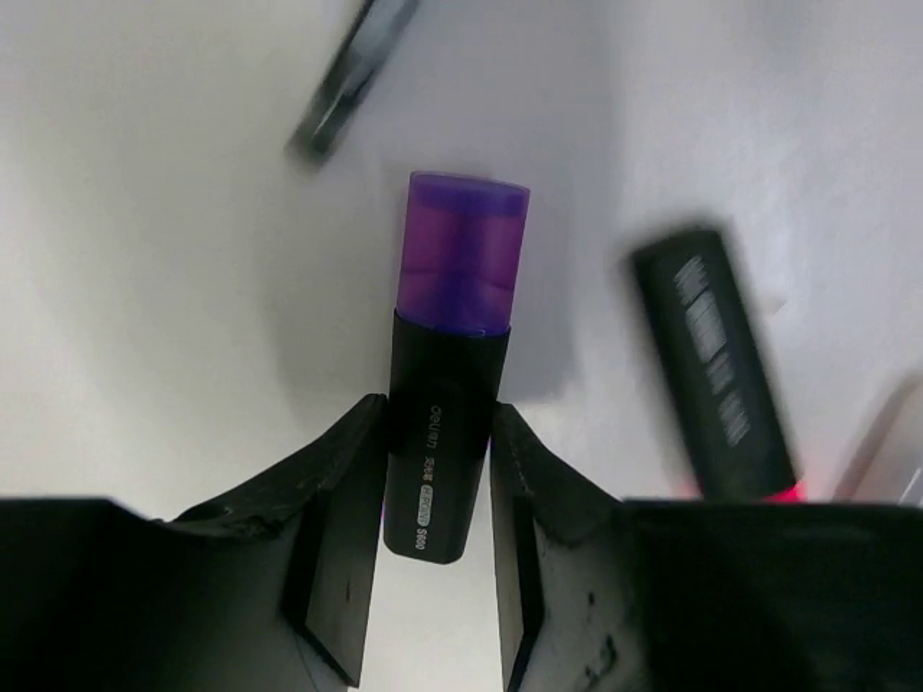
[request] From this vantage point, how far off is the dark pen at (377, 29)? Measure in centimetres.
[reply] 11.6 cm
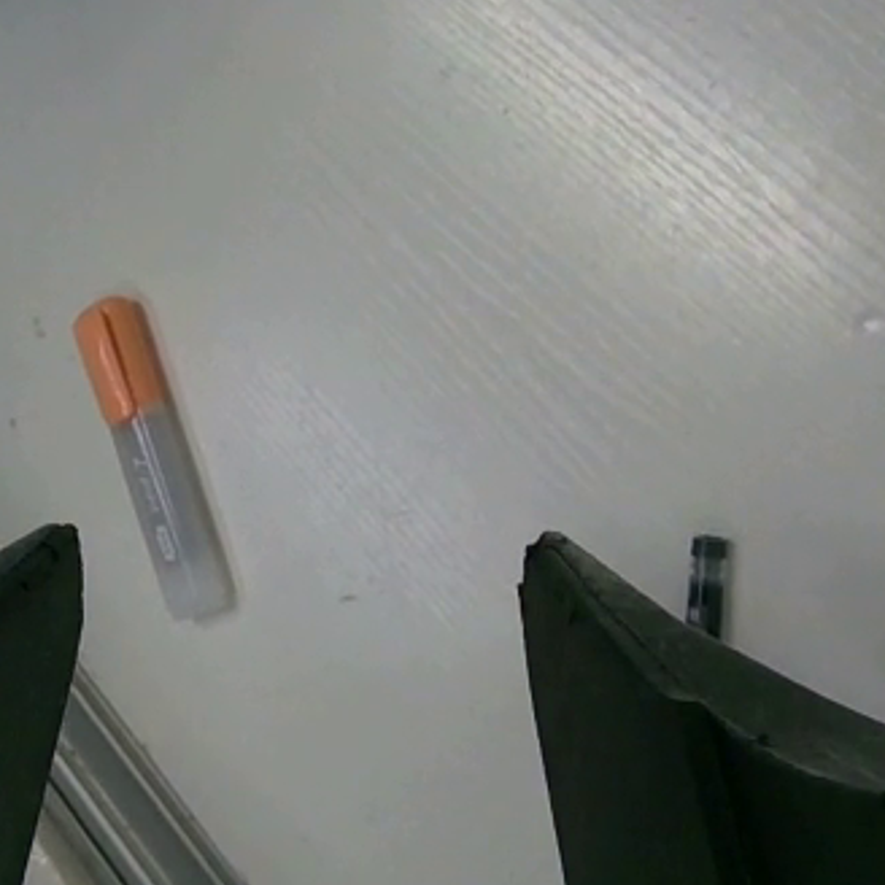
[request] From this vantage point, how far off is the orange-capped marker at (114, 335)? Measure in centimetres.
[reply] 37.6 cm
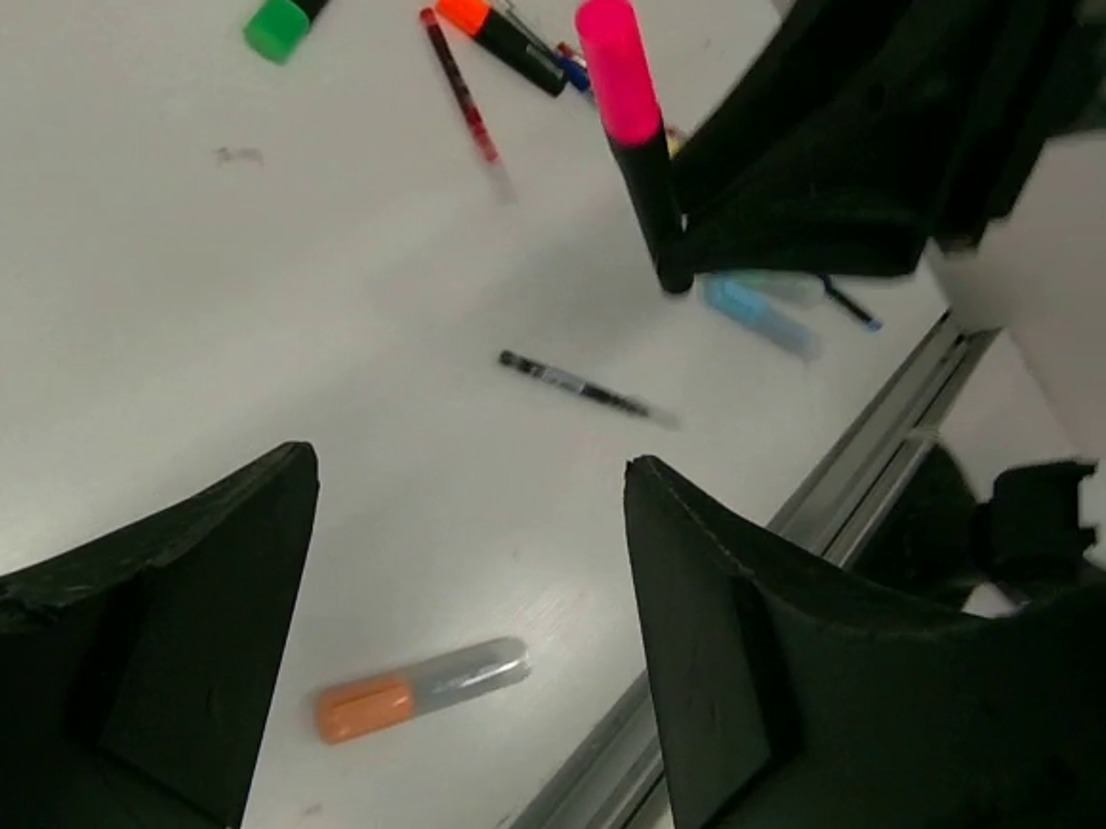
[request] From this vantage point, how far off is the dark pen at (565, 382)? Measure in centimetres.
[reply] 47.6 cm
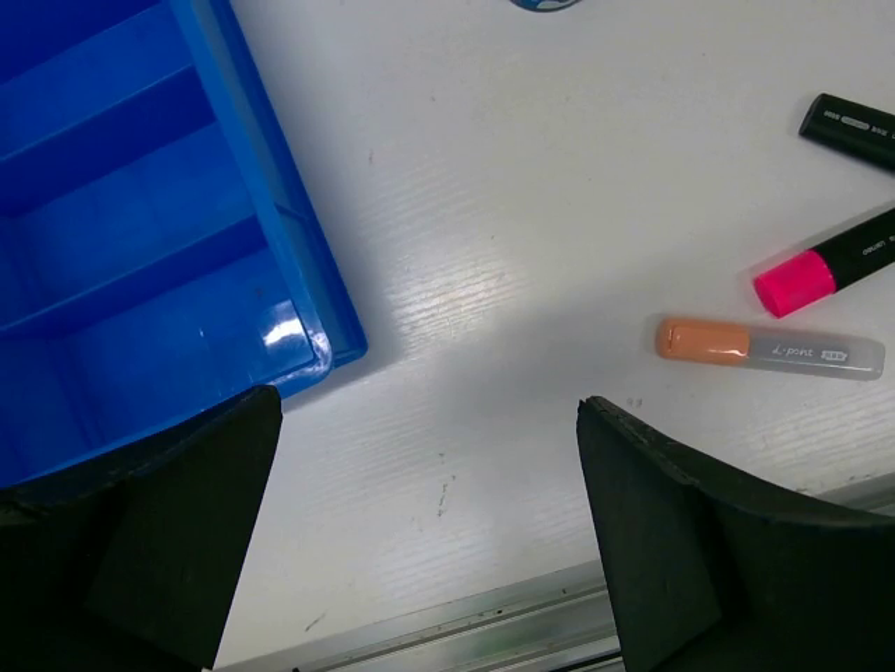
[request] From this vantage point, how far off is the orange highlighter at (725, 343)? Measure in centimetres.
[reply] 29.8 cm
